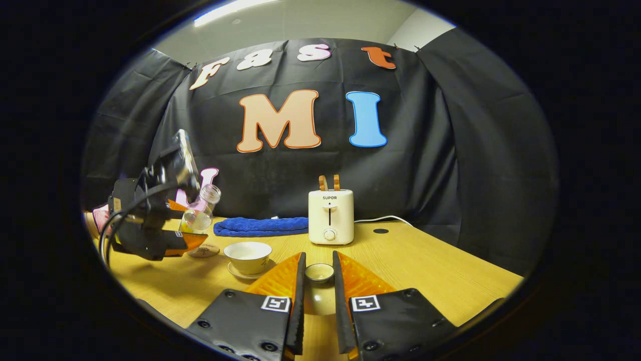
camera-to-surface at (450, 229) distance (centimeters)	48.2
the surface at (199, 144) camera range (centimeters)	68.6
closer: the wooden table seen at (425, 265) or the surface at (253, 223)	wooden table seen at (425, 265)
